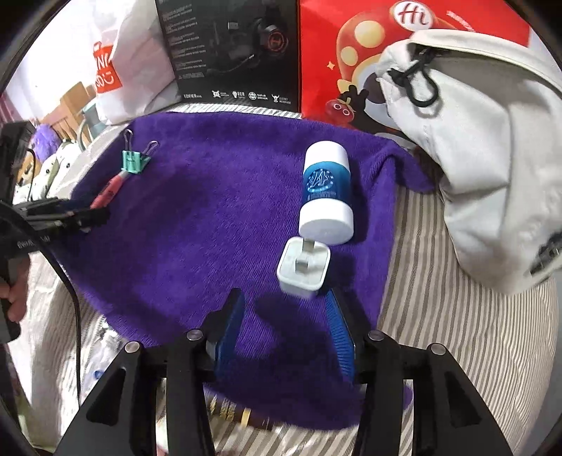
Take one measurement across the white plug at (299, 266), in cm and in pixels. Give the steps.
True size ≈ 2.7 cm
Endpoints: (279, 261), (325, 274)
Size in pixels = √((325 − 279)² + (274 − 261)²) = 48 px
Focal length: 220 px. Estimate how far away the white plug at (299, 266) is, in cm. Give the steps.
Depth = focal length × true size ÷ size in pixels = 220 × 2.7 ÷ 48 = 12.4 cm
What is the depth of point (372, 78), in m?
0.150
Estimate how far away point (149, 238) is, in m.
0.164
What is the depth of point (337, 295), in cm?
10.3
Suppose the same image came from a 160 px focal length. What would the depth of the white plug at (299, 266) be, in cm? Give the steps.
Depth = focal length × true size ÷ size in pixels = 160 × 2.7 ÷ 48 = 9.0 cm
